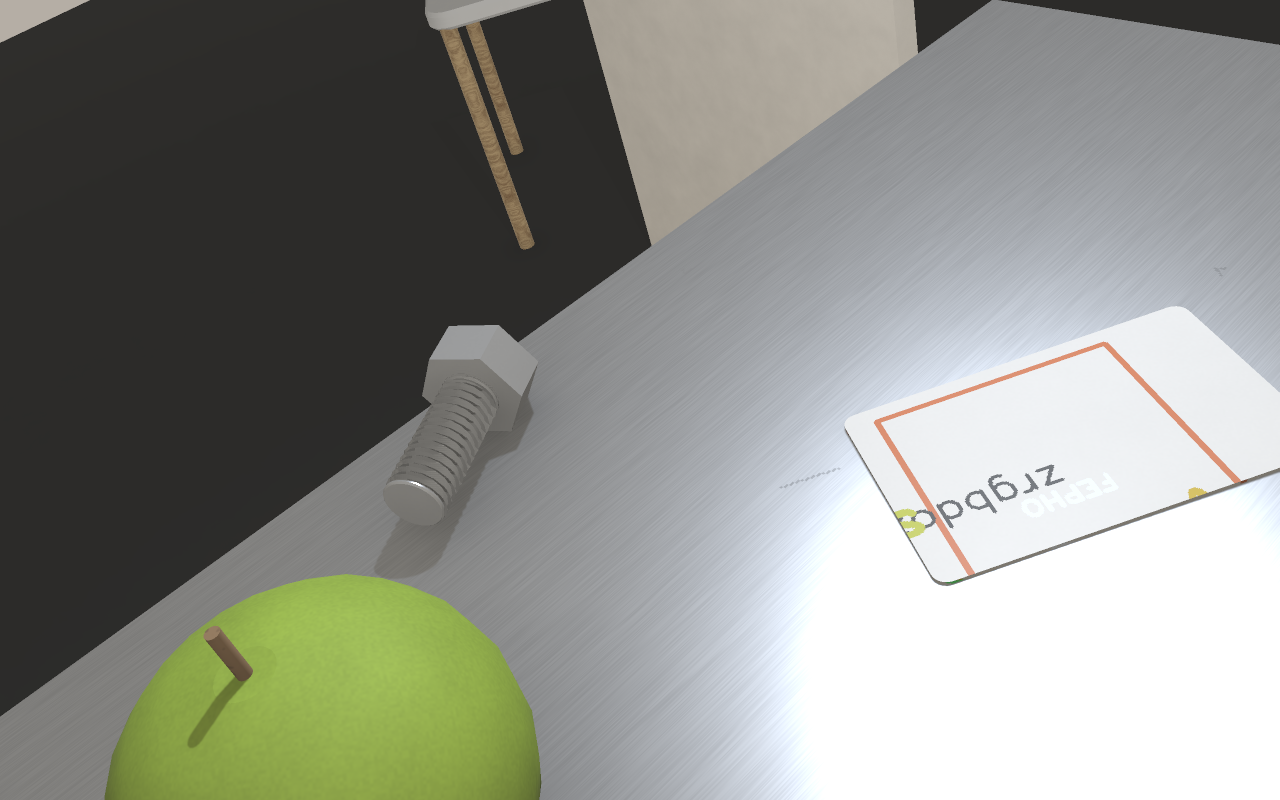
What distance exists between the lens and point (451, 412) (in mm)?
271

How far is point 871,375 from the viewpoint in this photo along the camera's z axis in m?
0.275

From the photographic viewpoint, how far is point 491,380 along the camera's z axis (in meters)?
0.280

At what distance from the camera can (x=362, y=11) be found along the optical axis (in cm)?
326.7

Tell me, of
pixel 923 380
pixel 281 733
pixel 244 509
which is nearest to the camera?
pixel 281 733

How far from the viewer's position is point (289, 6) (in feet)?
11.358

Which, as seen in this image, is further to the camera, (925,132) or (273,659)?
(925,132)

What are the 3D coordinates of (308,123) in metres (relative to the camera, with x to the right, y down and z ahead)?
(-0.816, -0.681, 2.752)

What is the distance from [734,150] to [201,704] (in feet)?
4.912

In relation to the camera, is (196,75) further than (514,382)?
Yes

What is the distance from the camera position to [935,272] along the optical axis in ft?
0.979

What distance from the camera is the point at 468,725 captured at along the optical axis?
168 millimetres

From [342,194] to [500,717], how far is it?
2384mm

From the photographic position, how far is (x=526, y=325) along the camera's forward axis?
1.894 m

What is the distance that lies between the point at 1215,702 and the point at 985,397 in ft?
0.284

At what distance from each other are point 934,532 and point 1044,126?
0.164m

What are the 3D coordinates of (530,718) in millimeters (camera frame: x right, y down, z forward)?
(-18, 54, 188)
